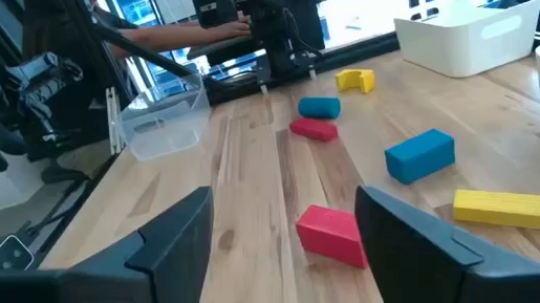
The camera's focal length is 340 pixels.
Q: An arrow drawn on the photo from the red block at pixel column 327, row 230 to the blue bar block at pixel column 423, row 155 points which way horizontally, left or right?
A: right
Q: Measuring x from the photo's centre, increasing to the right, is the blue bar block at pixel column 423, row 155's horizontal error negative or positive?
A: positive
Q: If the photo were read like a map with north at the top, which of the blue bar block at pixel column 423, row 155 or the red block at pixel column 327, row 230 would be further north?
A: the blue bar block
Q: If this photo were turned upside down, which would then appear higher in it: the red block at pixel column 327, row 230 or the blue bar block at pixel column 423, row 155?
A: the red block
